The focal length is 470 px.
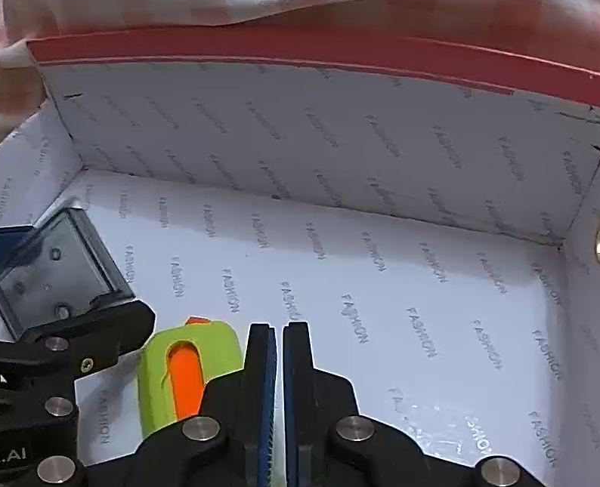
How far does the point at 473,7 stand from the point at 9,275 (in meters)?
0.21

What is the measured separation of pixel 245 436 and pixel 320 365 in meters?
0.09

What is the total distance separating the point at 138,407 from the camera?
0.532 ft

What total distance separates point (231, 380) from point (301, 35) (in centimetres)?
12.2

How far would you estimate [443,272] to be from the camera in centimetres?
19.3

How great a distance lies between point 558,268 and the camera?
0.616 feet

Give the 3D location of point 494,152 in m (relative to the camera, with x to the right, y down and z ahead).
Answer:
(0.077, -0.035, 0.170)

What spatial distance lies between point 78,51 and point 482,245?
21.2 cm

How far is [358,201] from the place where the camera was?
218mm

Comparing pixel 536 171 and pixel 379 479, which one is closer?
pixel 379 479

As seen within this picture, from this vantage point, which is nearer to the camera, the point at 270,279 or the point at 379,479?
the point at 379,479

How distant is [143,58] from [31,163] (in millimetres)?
95

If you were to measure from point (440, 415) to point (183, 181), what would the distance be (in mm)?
176

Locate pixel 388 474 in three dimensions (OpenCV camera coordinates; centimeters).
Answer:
(1.5, 3.8, 6.8)

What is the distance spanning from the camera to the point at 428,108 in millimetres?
165

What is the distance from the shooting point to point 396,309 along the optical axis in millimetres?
183

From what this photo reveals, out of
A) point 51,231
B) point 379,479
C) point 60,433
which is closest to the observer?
point 379,479

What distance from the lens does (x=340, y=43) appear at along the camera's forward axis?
0.16m

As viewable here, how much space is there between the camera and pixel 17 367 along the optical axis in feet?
0.34

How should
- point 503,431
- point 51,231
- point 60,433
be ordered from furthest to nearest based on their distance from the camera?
point 51,231
point 503,431
point 60,433

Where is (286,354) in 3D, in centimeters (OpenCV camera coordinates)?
(-0.3, 2.7, 10.9)

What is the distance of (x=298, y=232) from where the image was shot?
0.21 m

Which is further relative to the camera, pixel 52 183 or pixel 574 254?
pixel 52 183
